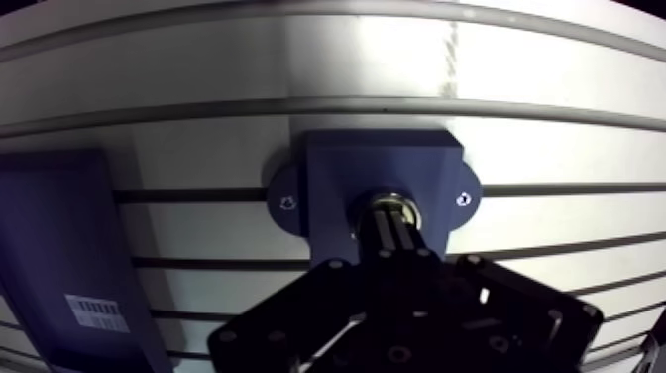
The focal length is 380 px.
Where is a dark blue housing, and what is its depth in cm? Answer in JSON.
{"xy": [332, 184], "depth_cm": 17.9}
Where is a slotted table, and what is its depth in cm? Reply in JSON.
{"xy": [555, 149], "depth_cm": 19.6}
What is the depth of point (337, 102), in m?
0.19
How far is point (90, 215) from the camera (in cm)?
20.8
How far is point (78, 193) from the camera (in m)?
0.20
